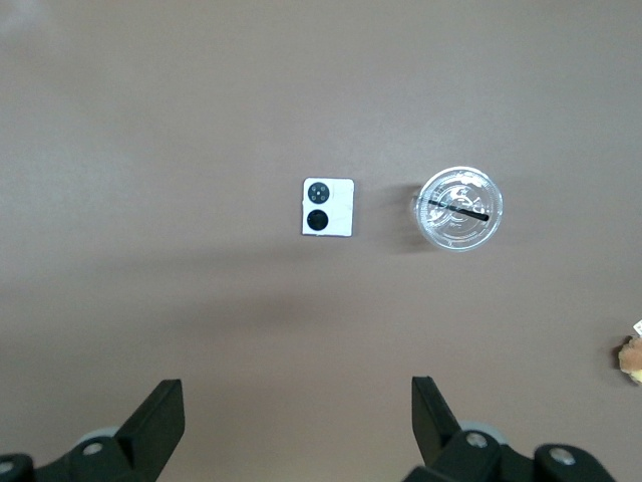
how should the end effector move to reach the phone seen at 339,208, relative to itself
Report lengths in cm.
3.9 cm right, 6.1 cm up and 43.8 cm forward in the gripper frame.

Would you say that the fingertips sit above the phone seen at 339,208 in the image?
No.

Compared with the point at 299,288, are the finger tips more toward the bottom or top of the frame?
The finger tips are nearer the bottom of the frame than the point at 299,288.

